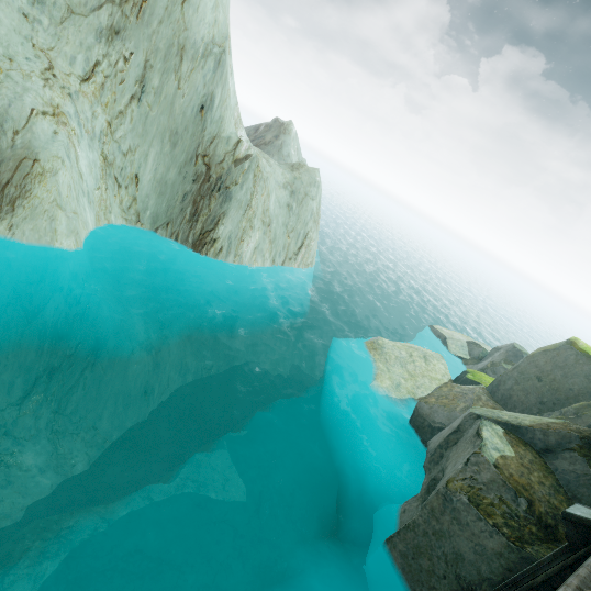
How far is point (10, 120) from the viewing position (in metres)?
12.9

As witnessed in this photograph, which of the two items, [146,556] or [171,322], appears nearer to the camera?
[146,556]

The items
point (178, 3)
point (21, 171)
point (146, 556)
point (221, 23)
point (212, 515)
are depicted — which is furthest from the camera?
point (221, 23)

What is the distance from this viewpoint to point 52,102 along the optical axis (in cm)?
1407

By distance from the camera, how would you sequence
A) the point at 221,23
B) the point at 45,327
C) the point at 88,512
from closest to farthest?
the point at 88,512 < the point at 45,327 < the point at 221,23

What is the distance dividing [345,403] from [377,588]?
26.9 feet

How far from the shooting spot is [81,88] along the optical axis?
15.5 m

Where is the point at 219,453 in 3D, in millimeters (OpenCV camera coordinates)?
(-3226, 6634, 14376)

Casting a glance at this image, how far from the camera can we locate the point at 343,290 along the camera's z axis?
59.3m

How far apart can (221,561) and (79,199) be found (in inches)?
602

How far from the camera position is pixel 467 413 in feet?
39.7

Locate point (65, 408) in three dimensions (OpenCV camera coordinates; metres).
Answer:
(-10.89, 5.34, 15.96)

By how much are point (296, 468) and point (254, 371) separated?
9679mm

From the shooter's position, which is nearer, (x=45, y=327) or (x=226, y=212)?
(x=45, y=327)

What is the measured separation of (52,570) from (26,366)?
903 centimetres

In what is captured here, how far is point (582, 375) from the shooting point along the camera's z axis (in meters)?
16.0

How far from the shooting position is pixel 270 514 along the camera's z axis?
522 inches

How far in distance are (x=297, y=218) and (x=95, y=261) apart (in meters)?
13.8

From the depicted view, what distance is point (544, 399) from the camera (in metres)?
16.4

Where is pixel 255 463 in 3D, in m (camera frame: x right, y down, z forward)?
(-1.76, 7.28, 14.90)

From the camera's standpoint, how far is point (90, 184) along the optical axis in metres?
16.4

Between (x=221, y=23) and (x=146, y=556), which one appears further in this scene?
(x=221, y=23)

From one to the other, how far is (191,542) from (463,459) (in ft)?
29.1
